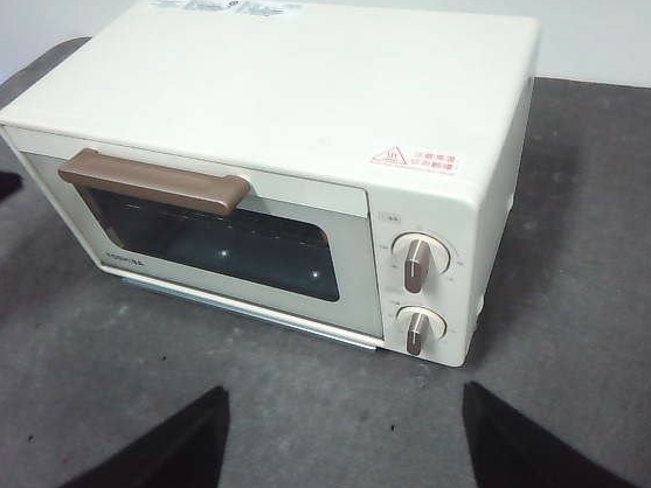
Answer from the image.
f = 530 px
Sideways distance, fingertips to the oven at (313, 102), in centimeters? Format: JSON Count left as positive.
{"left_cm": 2.1}
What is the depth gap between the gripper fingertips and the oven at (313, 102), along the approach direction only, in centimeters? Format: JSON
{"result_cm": 26.1}
